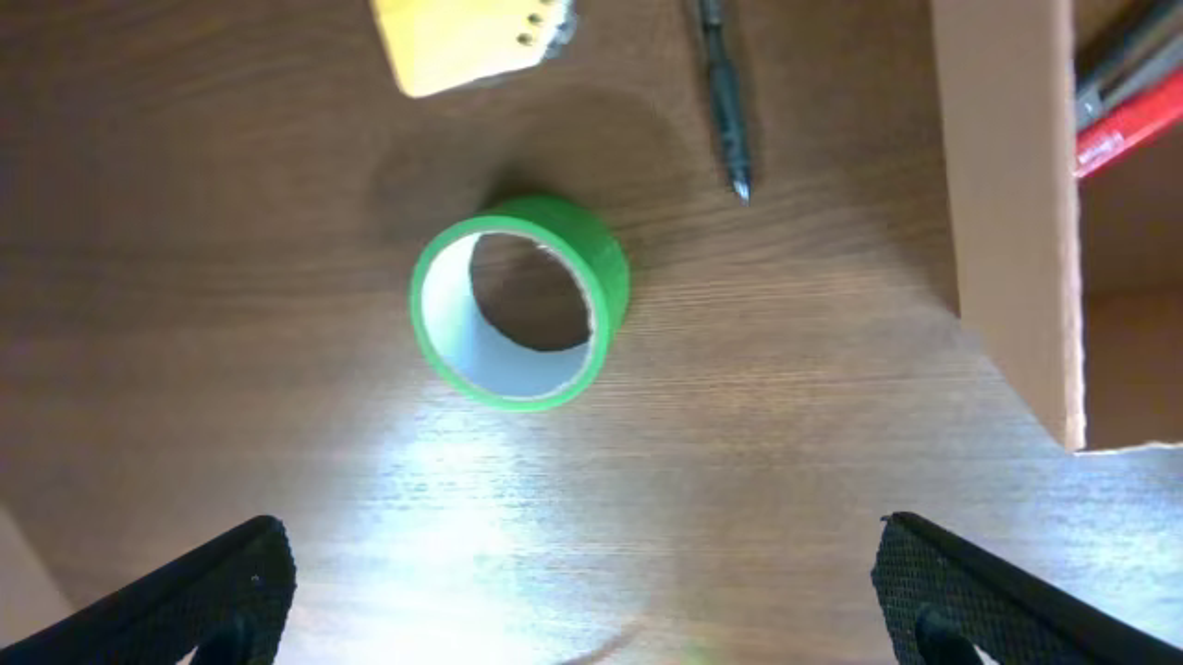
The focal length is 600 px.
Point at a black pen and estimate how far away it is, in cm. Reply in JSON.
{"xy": [721, 72], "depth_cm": 23.9}
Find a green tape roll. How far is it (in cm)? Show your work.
Position in the image: (514, 377)
Edge pixels: (470, 394), (566, 202)
Apparent span = √((566 - 470)² + (394 - 202)²) = 215 px
Actual span ≈ 9.8 cm
Depth = focal length × actual span / apparent span = 600 × 9.8 / 215 = 27.3 cm
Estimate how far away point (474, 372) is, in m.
0.281
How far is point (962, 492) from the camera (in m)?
0.291
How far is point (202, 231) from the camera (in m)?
0.341
